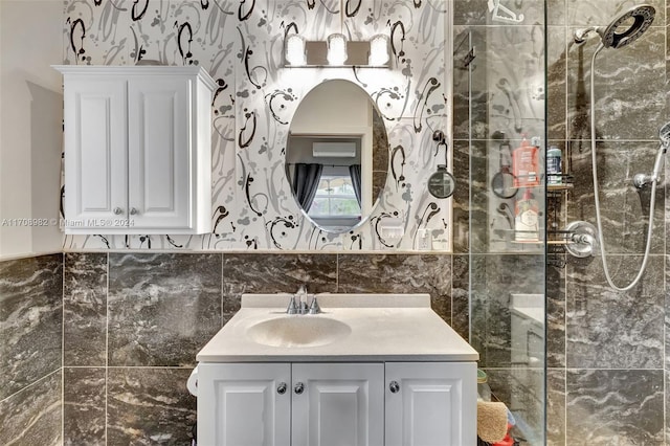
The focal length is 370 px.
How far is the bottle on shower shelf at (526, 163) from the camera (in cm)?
124.2
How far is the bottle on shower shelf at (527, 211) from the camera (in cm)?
124.0
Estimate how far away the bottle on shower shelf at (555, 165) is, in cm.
167.0
